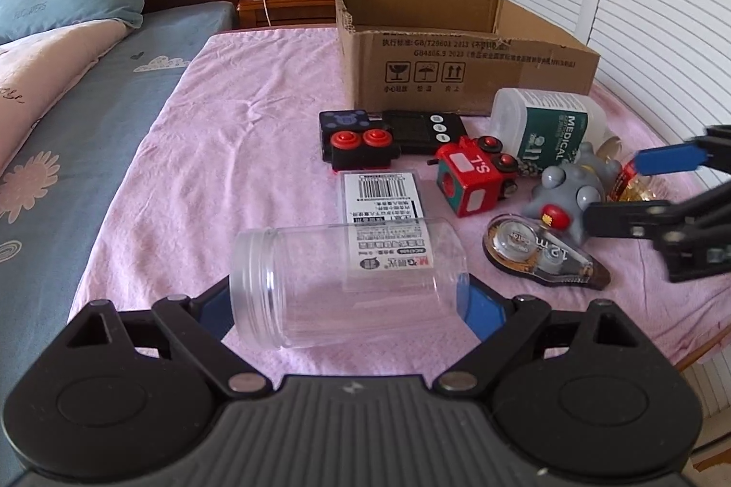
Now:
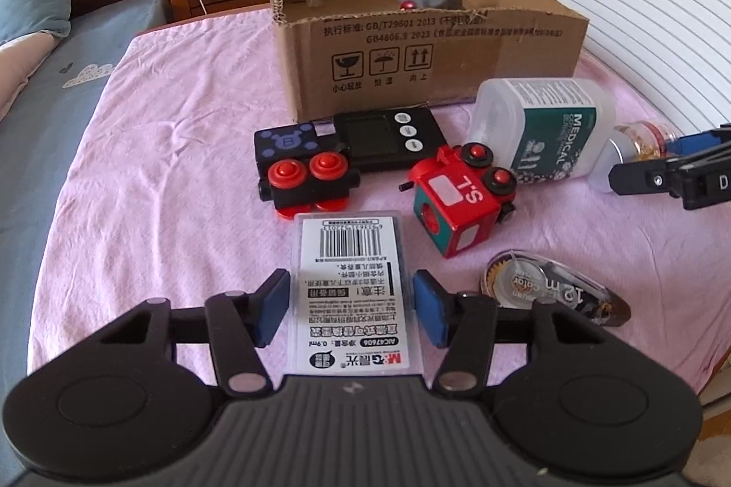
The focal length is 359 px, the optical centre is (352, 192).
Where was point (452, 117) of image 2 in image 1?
[476, 124]
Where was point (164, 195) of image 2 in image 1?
[239, 149]
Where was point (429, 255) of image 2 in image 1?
[446, 213]
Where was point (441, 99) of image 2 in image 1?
[470, 110]
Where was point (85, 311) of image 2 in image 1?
[157, 223]
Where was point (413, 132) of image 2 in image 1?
[443, 129]
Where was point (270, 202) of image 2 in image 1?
[327, 163]
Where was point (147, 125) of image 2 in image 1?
[227, 101]
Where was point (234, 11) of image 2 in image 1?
[302, 26]
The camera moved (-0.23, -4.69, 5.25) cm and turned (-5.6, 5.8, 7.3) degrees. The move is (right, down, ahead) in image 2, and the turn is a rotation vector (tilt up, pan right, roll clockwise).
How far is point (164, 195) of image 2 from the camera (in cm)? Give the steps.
Same point in image 1: (239, 149)
Lens distortion: too large to triangulate
Depth ≈ 20.0 cm
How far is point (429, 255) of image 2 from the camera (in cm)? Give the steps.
Same point in image 1: (446, 213)
Lens distortion: small
With the camera's turn undone = (446, 213) rotated by (5.6, -5.8, -7.3) degrees = (408, 168)
Shift in y = 168 − 255 = -87 px
Pixels from centre = 168 − 192 = -24 px
Depth = (focal length × move down − pixels from centre × move ahead) ÷ shift = (359 × (-4.69) − (-24) × 5.25) ÷ (-87) = (-1683.71 − (-126)) ÷ (-87) = -1557.71 ÷ (-87) = 17.9 cm
